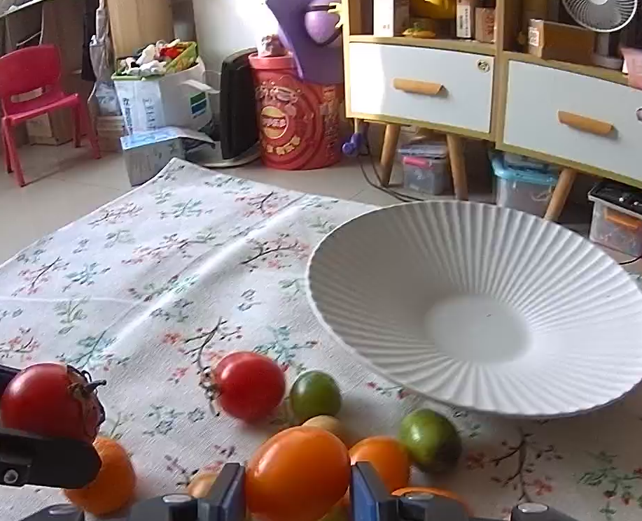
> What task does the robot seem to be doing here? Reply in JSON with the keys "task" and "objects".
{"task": "picking up small fruits or tomatoes from the table, probably to put them in the dish", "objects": ["small tomatoes or fruits", "white dish"]}
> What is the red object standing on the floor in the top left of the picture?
It is a small red chair.
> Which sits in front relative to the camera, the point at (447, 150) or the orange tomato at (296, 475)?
the orange tomato at (296, 475)
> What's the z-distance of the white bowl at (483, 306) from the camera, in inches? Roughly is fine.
roughly 13 inches
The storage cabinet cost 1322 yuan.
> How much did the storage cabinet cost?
The storage cabinet cost 1322 yuan.
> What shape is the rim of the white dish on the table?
The rim of the dish is round.
